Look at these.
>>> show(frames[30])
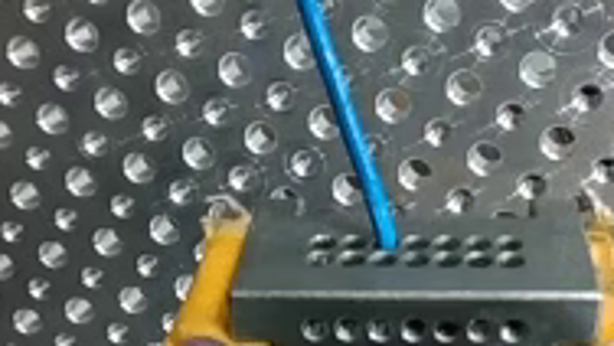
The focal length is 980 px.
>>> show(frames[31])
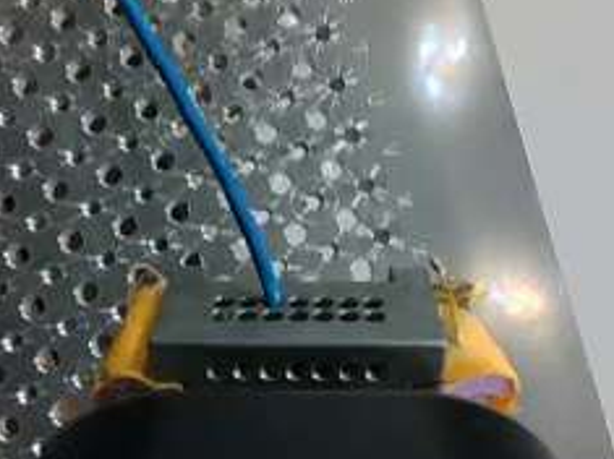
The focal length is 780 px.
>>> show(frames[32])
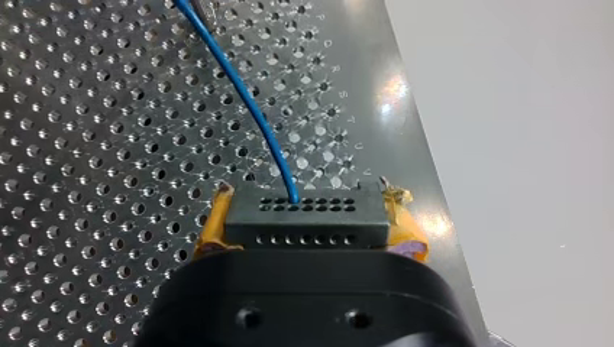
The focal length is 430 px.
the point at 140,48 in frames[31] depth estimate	30.2 cm
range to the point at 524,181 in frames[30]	25.8 cm
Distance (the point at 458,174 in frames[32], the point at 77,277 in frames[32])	28.8 cm
